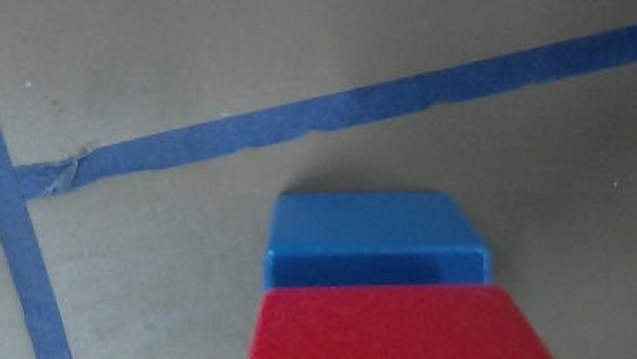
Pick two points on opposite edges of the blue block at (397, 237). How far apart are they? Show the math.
Real span: about 4.8 cm
Edges: (267, 242), (479, 235)
Span in the image = sqrt((479 - 267)^2 + (242 - 235)^2) = 212 px
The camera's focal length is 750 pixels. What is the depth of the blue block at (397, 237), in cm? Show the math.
Depth = focal length * real span / span in the image = 750 * 4.8 / 212 = 17.0 cm
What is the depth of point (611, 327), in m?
0.218
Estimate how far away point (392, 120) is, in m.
0.203
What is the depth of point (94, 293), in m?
0.212
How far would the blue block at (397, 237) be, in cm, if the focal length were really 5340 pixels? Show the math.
Depth = focal length * real span / span in the image = 5340 * 4.8 / 212 = 120.9 cm
